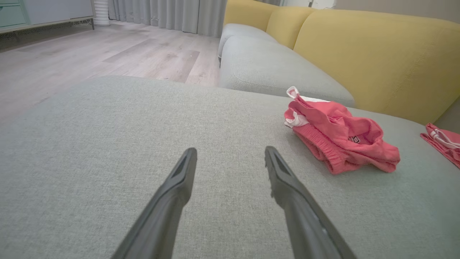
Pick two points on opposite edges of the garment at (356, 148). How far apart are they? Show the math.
True size ≈ 19.2 cm
Edges: (285, 113), (395, 168)
Size in pixels = sqrt((395 - 285)^2 + (168 - 113)^2) = 123 px
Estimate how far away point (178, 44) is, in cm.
240.5
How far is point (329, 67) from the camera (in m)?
1.026
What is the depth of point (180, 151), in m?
0.242
